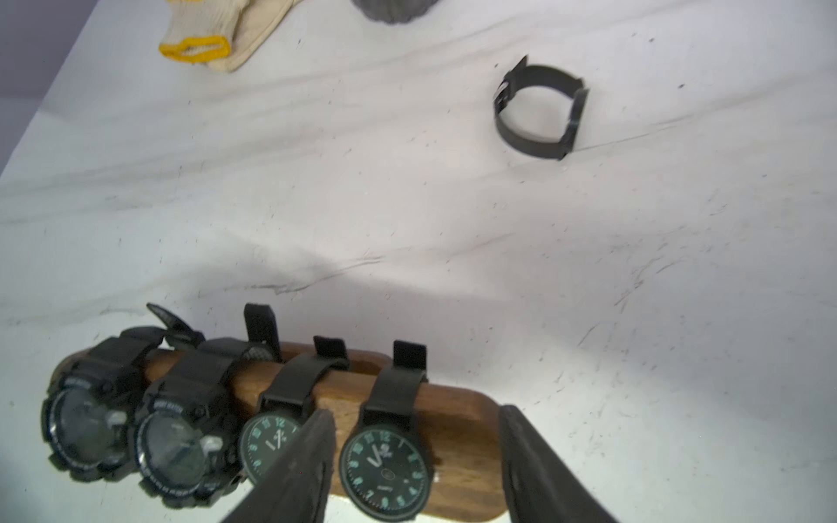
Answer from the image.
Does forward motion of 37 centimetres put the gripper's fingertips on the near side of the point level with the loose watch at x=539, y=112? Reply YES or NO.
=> NO
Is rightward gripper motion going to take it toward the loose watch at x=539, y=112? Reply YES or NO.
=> YES
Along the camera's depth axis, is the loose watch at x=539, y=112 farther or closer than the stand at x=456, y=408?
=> farther
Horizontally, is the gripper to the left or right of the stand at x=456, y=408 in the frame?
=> left
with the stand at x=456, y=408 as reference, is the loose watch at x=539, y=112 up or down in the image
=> up
